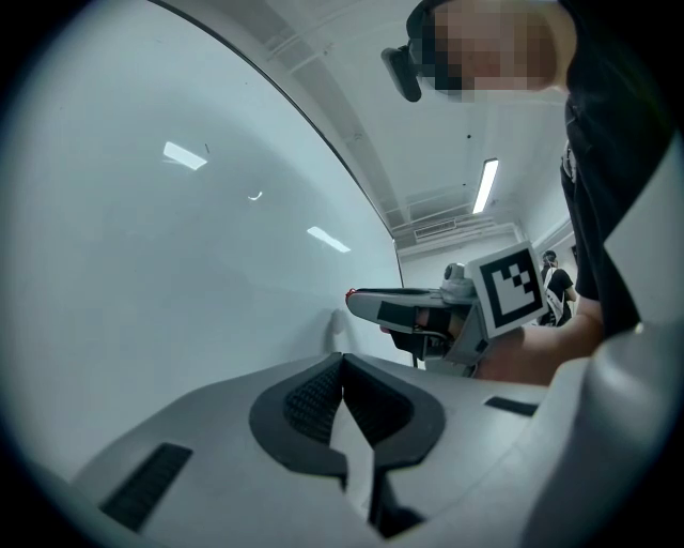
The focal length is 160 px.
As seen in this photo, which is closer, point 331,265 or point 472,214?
point 331,265

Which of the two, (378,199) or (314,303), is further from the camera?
(378,199)

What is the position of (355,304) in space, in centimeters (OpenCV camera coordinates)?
(1.5, 3.5, 18.1)

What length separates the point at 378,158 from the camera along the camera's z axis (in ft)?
6.968

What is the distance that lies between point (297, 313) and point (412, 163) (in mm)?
3006

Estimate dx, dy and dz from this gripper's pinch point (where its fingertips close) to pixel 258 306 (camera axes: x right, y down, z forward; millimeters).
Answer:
(-75, -27, 9)

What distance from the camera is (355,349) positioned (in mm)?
238

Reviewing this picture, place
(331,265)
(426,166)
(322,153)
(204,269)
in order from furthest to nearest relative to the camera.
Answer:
(426,166) > (322,153) > (331,265) > (204,269)

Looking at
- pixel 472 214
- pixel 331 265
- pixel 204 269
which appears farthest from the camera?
pixel 472 214

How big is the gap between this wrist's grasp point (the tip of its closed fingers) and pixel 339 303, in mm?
120

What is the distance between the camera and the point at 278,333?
130mm

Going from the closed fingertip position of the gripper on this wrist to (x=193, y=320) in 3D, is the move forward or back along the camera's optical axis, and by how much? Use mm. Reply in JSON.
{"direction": "back", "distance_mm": 34}

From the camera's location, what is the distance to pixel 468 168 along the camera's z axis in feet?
7.173

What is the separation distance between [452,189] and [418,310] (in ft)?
12.706

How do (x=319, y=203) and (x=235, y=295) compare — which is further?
(x=319, y=203)

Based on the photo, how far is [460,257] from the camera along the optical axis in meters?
3.620

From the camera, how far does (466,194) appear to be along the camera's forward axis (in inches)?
111.66

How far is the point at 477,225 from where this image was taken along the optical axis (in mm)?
3066

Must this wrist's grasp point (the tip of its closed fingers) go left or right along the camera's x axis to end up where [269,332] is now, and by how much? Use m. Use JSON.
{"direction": "left", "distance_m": 0.068}

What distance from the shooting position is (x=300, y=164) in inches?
8.49

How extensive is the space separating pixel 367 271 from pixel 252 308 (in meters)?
0.278

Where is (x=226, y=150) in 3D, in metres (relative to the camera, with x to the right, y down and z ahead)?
(-0.108, -0.115, 0.109)

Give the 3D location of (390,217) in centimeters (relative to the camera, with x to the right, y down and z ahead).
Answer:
(116.8, -135.0, 366.9)

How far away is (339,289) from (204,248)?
177 millimetres

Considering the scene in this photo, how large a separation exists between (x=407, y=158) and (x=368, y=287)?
108.54 inches

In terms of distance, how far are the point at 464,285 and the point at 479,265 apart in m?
0.033

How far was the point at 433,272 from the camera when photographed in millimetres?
3841
